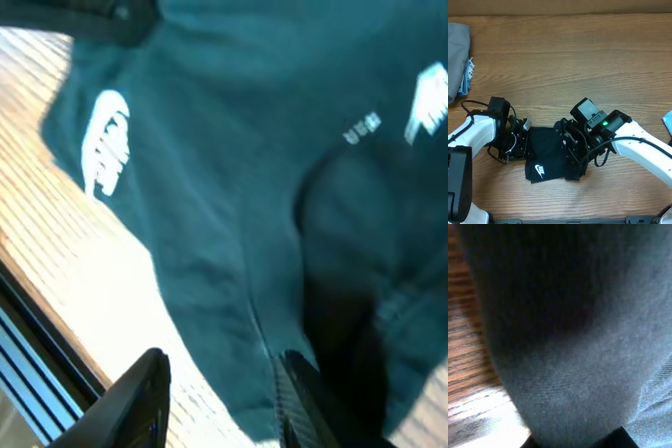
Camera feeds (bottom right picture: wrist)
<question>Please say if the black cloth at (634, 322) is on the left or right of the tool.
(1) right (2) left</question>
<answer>1</answer>
